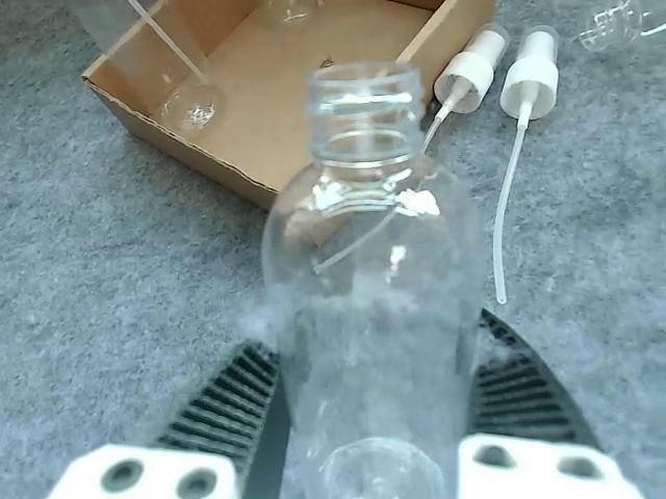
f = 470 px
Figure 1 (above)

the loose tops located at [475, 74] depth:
211 mm
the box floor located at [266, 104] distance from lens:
258 mm
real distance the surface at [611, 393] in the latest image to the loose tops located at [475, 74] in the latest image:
140 mm
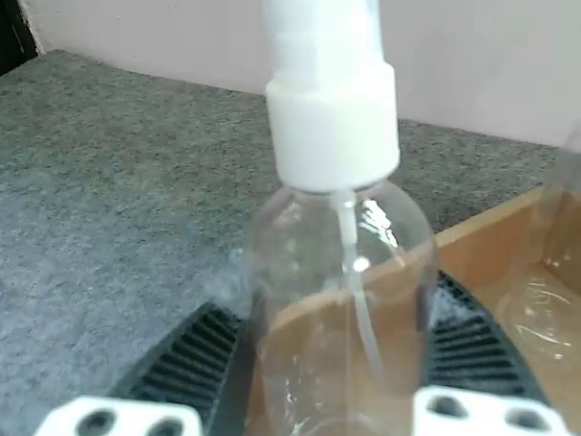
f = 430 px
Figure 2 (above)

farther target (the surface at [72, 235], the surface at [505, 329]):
The surface at [72, 235]
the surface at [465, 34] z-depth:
245 mm
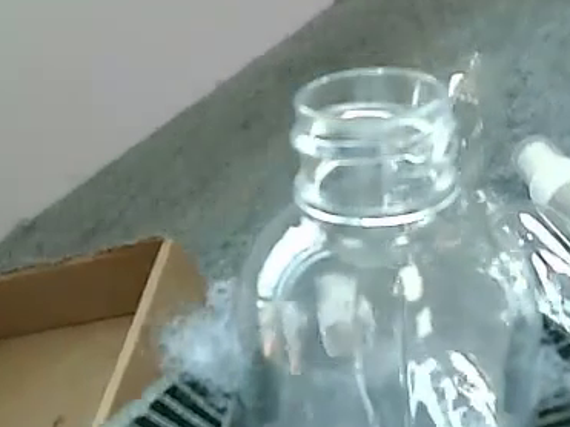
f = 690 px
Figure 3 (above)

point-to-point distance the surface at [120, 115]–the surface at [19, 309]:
154 mm
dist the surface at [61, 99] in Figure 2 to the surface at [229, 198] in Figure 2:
186 mm
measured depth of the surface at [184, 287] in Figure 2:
195 mm
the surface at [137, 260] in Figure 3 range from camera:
309 mm
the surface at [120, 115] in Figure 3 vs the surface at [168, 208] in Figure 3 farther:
The surface at [120, 115] in Figure 3
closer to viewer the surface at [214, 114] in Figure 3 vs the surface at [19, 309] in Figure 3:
The surface at [19, 309] in Figure 3
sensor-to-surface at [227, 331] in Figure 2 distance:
104 mm
